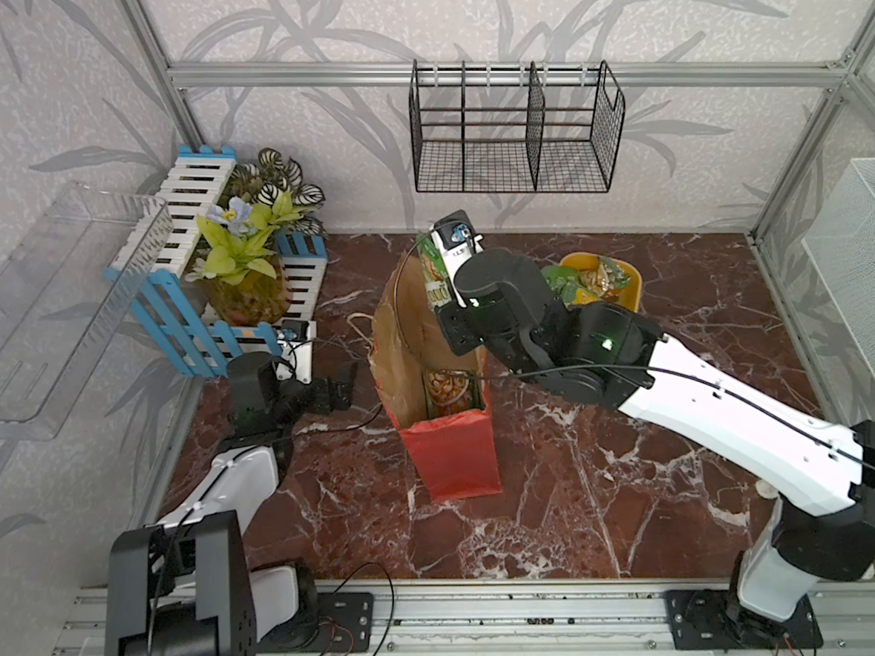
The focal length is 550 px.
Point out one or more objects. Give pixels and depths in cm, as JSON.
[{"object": "green soup packet front", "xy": [450, 391], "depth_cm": 95.9}, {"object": "aluminium front rail", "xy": [386, 622], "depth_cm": 75.8}, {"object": "blue white slatted rack", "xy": [150, 277], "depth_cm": 79.3}, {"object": "glass vase with plants", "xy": [266, 193], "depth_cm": 89.9}, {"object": "clear acrylic shelf", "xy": [21, 356], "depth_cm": 68.5}, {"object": "black wire basket", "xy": [473, 128], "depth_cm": 108.3}]
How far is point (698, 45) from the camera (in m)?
0.955
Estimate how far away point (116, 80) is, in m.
0.865
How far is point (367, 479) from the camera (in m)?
0.884
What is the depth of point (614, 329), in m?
0.455
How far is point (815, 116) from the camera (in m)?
1.034
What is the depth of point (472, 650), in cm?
73.5
